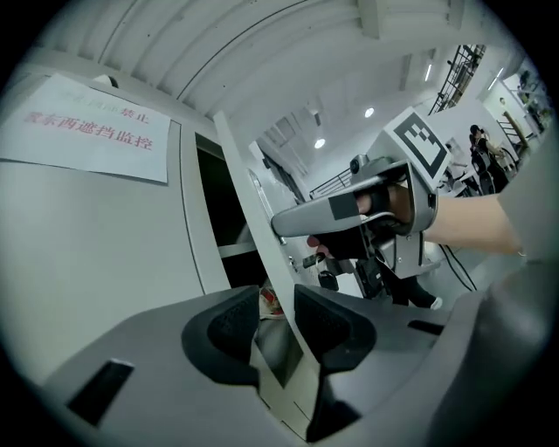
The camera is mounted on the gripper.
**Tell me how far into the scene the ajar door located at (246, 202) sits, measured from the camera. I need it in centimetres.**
Close to 12.1 centimetres.

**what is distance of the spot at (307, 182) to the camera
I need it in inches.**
I'd estimate 244.5 inches.

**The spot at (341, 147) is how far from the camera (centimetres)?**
Its depth is about 537.0 centimetres.

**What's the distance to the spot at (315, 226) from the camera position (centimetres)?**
I'd estimate 10.7 centimetres.

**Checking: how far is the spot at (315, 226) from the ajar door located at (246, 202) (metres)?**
Close to 0.066 metres.

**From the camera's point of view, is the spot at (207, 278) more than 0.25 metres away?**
no

